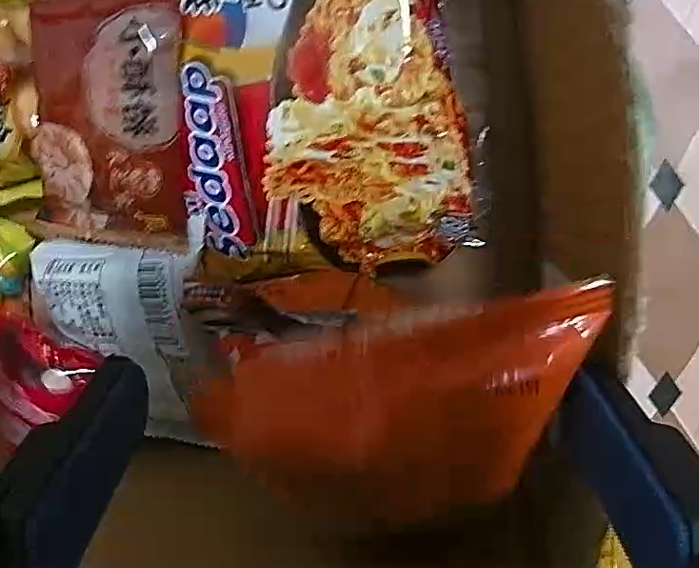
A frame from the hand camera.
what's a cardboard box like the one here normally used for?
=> storing or shipping goods
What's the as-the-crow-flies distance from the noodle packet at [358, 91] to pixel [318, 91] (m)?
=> 0.012 m
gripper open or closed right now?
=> open
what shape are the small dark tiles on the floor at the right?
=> diamond-shaped
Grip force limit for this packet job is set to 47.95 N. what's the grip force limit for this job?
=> The grip force limit is 47.95 N.
